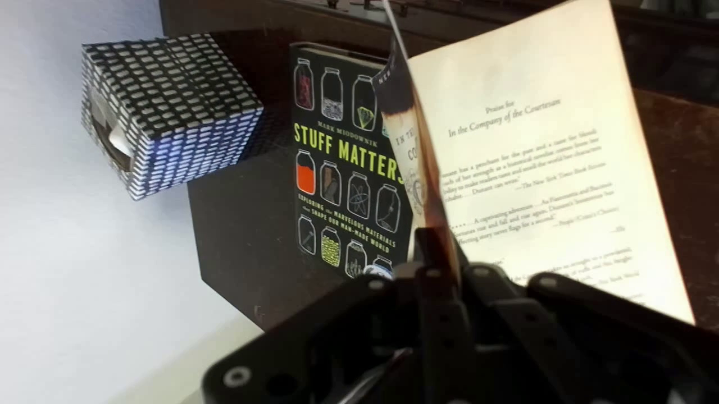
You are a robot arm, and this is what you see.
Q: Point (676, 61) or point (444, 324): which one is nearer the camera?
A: point (444, 324)
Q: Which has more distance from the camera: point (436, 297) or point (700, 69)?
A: point (700, 69)
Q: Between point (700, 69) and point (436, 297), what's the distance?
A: 0.220 m
